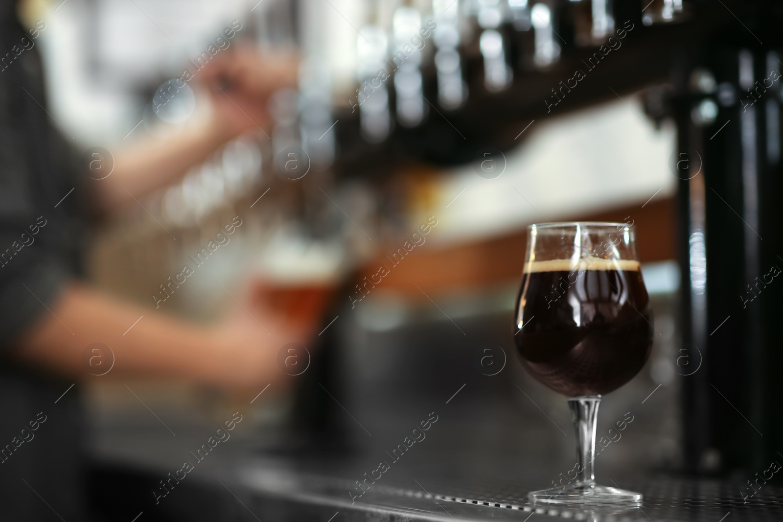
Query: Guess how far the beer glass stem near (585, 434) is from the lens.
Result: 684 mm
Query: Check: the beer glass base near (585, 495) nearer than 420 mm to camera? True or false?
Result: false
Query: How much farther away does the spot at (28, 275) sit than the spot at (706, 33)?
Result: 168 mm
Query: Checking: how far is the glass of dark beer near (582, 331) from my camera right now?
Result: 678 mm
